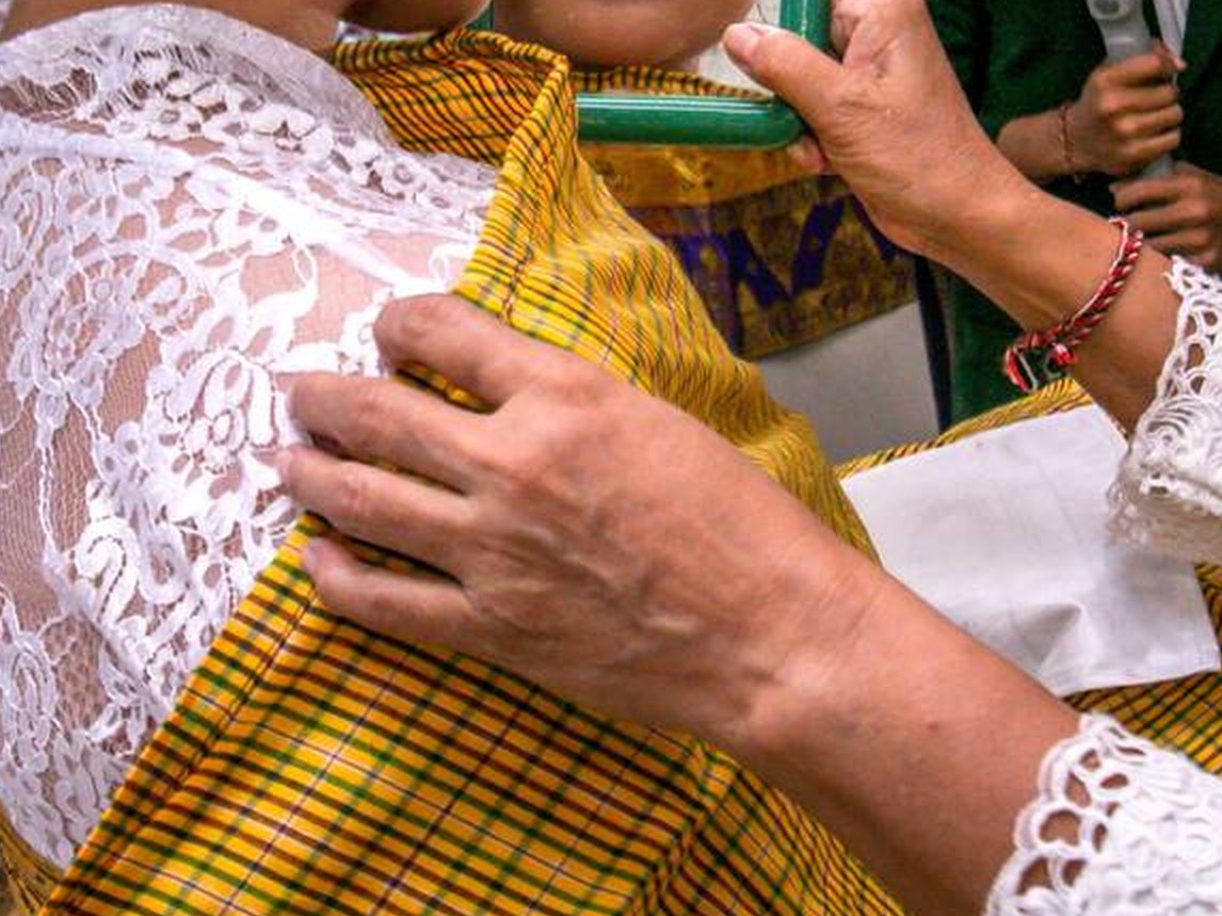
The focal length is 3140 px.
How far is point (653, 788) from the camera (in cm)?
88.4
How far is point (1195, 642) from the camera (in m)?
1.129
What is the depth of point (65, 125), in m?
0.916
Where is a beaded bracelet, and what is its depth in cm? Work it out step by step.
Location: (1077, 325)
Opposite edges: (1013, 389), (1146, 237)
Size in pixels = √((1146 - 1013)² + (389 - 237)²) = 202 px
Physical size ≈ 7.6 cm
Distance from the camera = focal length × physical size / size in pixels = 3140 × 7.6 / 202 = 118.1 cm
